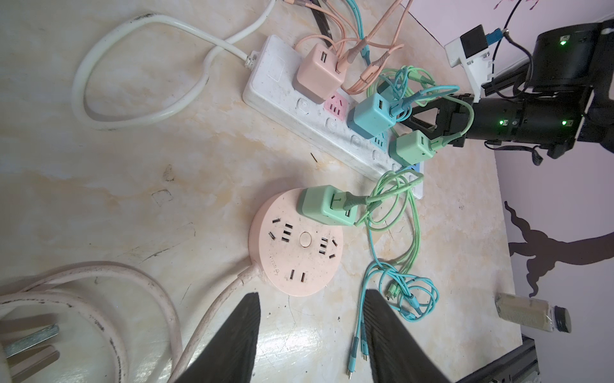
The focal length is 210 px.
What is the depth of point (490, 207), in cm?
58.0
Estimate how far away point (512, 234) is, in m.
0.677
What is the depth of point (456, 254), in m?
0.439
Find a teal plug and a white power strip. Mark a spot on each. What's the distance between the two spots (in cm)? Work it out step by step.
Teal plug: pixel (369, 118), depth ≈ 25.5 cm
White power strip: pixel (316, 121), depth ≈ 25.2 cm
Offset across the image ≈ 6.3 cm
Depth offset = 25.5 - 25.2 = 0.3 cm
Straight-line distance = √(offset across the image² + depth offset²) = √(6.3² + 0.3²) = 6.3 cm
